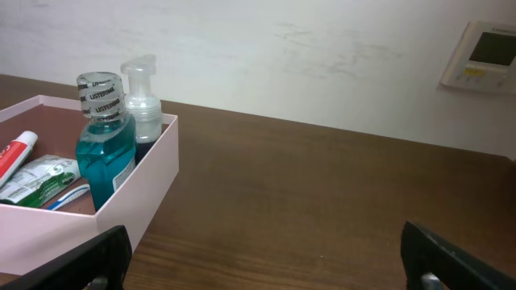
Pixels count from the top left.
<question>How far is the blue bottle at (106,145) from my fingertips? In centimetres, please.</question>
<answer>16.9</answer>
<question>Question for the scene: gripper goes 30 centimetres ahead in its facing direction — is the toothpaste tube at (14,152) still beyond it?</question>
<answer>no</answer>
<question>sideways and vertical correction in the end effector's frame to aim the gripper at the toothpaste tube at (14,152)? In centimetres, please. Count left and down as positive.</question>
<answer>(27.4, 6.0)</answer>
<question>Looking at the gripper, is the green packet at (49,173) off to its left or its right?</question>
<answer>left</answer>
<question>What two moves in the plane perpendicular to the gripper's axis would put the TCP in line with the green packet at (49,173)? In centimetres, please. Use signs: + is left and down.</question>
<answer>(24.9, 9.1)</answer>
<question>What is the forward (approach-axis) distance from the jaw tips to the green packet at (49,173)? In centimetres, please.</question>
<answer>19.5</answer>
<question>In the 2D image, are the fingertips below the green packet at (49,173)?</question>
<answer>yes</answer>
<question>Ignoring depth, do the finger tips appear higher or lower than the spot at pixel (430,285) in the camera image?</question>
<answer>higher</answer>
